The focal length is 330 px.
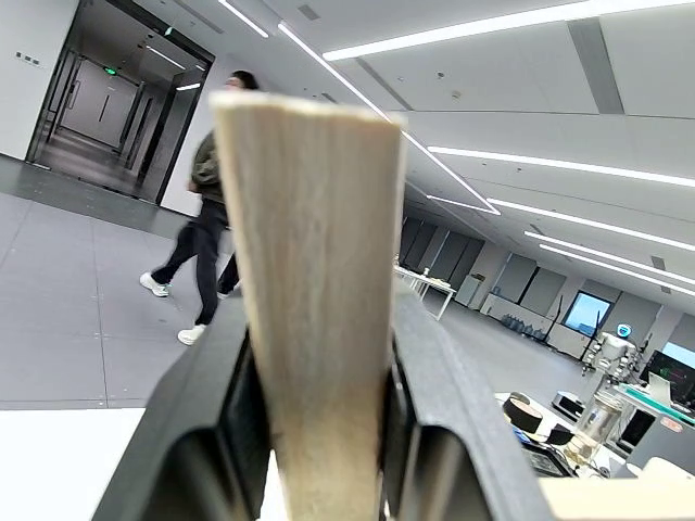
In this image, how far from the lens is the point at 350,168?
0.05 meters

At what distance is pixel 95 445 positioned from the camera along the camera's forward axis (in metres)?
0.34

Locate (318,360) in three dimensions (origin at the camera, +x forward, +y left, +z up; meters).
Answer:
(0.063, 0.005, -0.017)

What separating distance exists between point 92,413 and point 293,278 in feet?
1.47

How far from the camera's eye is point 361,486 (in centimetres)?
7.5

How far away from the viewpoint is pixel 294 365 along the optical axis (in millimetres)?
63

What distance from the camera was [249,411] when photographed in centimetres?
6.2

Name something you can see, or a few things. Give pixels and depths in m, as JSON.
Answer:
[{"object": "leg", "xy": [315, 327], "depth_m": 0.061}]

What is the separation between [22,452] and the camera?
0.972 feet

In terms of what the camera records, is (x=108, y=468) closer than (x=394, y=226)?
No

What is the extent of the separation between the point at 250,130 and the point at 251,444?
5.6 centimetres

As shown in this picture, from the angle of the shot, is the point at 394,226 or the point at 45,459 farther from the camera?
the point at 45,459

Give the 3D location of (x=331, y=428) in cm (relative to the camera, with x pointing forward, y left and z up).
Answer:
(6.9, 0.2, -3.3)

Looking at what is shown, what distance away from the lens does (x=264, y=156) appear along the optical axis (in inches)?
2.00

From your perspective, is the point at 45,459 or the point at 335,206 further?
the point at 45,459

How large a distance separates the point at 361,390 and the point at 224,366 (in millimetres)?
27

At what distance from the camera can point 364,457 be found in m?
0.07
